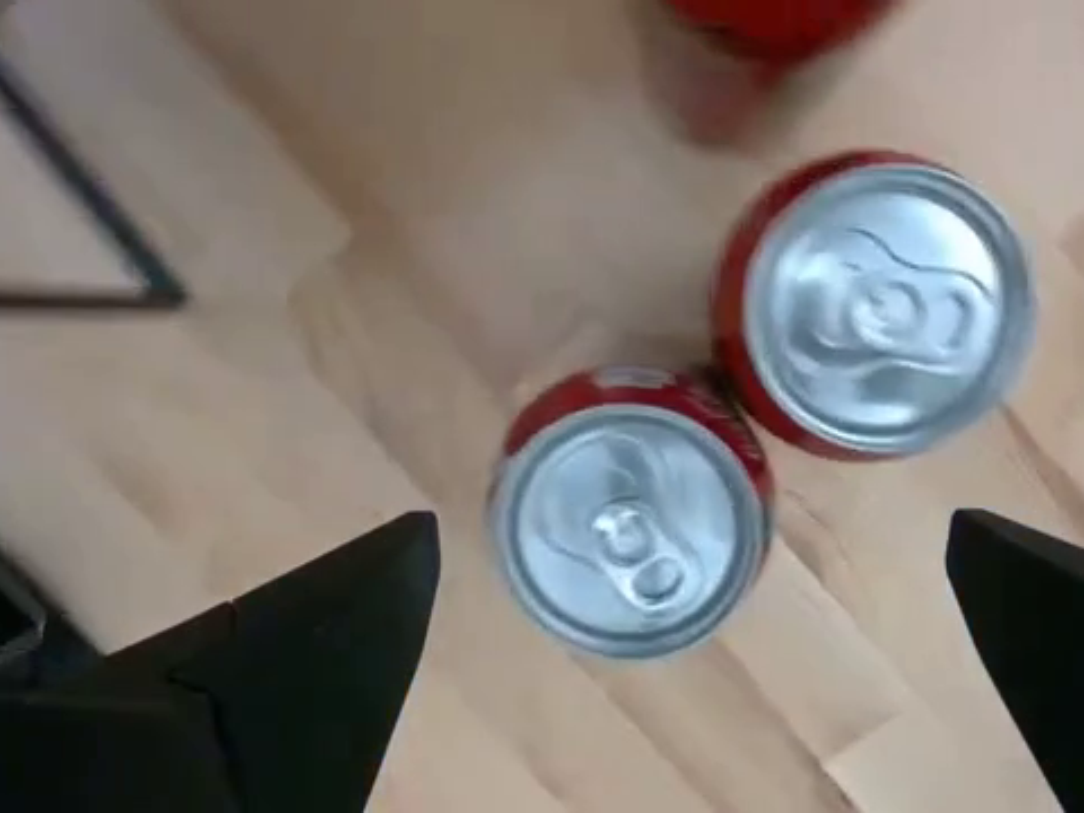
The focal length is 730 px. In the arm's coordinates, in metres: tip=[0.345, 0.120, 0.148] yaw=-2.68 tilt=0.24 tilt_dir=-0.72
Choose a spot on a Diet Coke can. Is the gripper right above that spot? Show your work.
Diet Coke can: at (631, 497)
Where the gripper would land: (701, 477)
Error right in the picture ≈ -0.013 m
Error up in the picture ≈ -0.004 m
Picture right, in the arm's axes = (cos(yaw), sin(yaw)) = (cos(-2.68), sin(-2.68)) = (-0.895, -0.445)
Picture up, in the arm's axes = (-sin(yaw), cos(yaw)) = (0.445, -0.895)
Move = error right * picture right + error up * picture up = -0.013 * (-0.895, -0.445) + (-0.004) * (0.445, -0.895) = (0.010, 0.009) m
New position = tip + move = (0.345, 0.120) + (0.010, 0.009) = (0.355, 0.129) m
Length of the move = sqrt(0.010^2 + 0.009^2) = 0.013 m
Lined up (within 0.02 m)? 0.013 < 0.02, so yes
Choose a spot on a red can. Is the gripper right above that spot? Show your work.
Red can: at (741, 75)
Where the gripper would land: (701, 477)
Error right in the picture ≈ 0.012 m
Error up in the picture ≈ 0.112 m
Picture right, in the arm's axes = (cos(yaw), sin(yaw)) = (cos(-2.68), sin(-2.68)) = (-0.895, -0.445)
Picture up, in the arm's axes = (-sin(yaw), cos(yaw)) = (0.445, -0.895)
Move = error right * picture right + error up * picture up = 0.012 * (-0.895, -0.445) + 0.112 * (0.445, -0.895) = (0.039, -0.106) m
New position = tip + move = (0.345, 0.120) + (0.039, -0.106) = (0.384, 0.014) m
Length of the move = sqrt(0.039^2 + (-0.106)^2) = 0.113 m
Lined up (within 0.02 m)? 0.113 >= 0.02, so no
